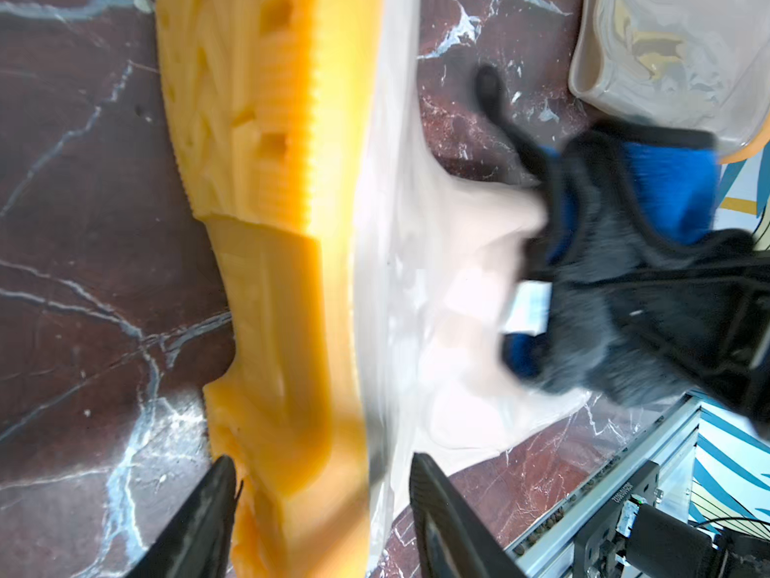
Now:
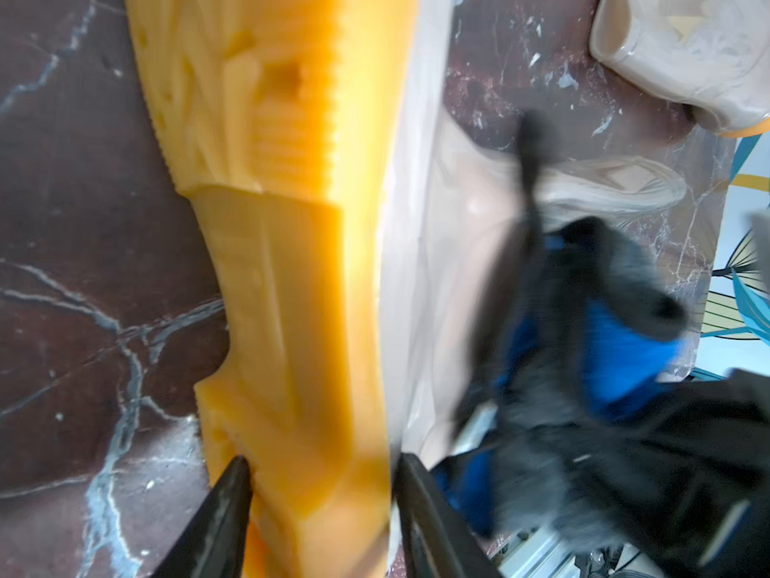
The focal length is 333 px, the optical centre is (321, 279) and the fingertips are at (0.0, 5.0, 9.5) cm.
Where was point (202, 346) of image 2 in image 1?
[212, 353]
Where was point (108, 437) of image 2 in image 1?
[127, 433]
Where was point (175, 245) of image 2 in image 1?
[191, 264]
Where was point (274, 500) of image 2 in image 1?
[266, 485]
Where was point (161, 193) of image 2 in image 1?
[181, 219]
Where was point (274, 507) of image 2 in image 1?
[266, 490]
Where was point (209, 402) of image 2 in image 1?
[215, 401]
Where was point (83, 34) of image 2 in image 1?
[121, 89]
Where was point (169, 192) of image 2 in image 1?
[188, 217]
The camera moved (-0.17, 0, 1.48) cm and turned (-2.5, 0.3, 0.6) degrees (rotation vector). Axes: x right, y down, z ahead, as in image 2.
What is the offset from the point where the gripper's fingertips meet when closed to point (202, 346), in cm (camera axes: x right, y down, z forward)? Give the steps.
Match in image 1: (212, 353)
Lens distortion: small, but non-square pixels can throw off triangulation
Depth ~ 11.3 cm
Right of the camera ~ -4.1 cm
Down from the camera ~ 2.1 cm
Offset = (right, down, depth) - fingertips = (-4.1, 2.1, 11.3) - (0.0, 5.0, 9.5) = (-4.1, -2.9, 1.8) cm
Would the fingertips close on that exact spot? no
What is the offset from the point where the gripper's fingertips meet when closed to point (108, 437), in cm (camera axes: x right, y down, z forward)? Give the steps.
Match in image 1: (127, 433)
Lens distortion: small
With the camera's turn undone = (127, 433) rotated by (2.5, -0.3, -0.6) degrees = (130, 418)
Shift in x = 130 - 108 = 22 px
Pixels from centre = 130 - 321 = -191 px
Depth = (focal length * move right - pixels from centre * move ahead) / shift = (333 * (-0.17) - (-191) * 1.48) / 22 = (-56.61 - (-282.68)) / 22 = 226.07 / 22 = 10.3 cm
Right of the camera ~ -6.6 cm
Down from the camera ~ 4.6 cm
Offset = (right, down, depth) - fingertips = (-6.6, 4.6, 10.3) - (0.0, 5.0, 9.5) = (-6.6, -0.4, 0.8) cm
Would the fingertips close on that exact spot? no
